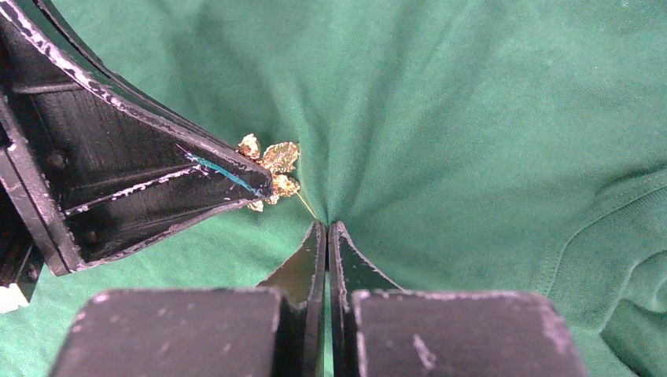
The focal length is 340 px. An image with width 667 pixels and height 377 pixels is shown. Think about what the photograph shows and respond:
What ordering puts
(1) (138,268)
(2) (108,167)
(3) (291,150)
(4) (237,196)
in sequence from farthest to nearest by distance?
1. (1) (138,268)
2. (3) (291,150)
3. (4) (237,196)
4. (2) (108,167)

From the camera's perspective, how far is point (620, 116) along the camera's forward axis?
159mm

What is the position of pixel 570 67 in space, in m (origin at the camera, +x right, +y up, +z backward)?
(0.116, 0.059, -0.163)

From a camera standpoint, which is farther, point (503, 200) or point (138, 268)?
point (138, 268)

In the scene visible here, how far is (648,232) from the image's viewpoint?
15.3 centimetres

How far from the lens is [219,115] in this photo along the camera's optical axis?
0.629 ft

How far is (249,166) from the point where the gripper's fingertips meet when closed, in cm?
4.4

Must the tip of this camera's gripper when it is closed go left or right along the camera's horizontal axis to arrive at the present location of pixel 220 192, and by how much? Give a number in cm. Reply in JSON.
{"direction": "left", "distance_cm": 4.7}

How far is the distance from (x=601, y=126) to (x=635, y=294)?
8.0 cm

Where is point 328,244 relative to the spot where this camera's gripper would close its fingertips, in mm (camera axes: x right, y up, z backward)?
(0, -2, 34)

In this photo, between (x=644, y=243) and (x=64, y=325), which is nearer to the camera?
(x=644, y=243)

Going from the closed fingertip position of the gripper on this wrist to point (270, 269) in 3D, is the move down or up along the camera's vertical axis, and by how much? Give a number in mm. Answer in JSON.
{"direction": "down", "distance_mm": 27}

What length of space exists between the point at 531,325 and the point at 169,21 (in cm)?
22.9

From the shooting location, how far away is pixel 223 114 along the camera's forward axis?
0.627 feet

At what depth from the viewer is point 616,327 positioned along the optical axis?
16.0 centimetres

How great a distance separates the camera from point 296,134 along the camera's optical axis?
18.2 cm

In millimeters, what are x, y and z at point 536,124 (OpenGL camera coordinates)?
(100, 32, -165)

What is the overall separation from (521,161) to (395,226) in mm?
69

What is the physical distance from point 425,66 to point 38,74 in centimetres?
15.3

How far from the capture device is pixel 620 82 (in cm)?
16.0

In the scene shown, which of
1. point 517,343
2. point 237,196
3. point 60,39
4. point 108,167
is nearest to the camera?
point 517,343

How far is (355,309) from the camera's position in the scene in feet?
0.115

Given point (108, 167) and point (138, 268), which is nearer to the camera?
point (108, 167)

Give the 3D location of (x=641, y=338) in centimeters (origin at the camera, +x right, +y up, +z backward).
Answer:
(14.4, -6.9, -15.7)

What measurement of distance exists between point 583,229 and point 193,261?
0.204 metres

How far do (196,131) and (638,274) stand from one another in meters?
0.206

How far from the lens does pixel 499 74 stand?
167mm
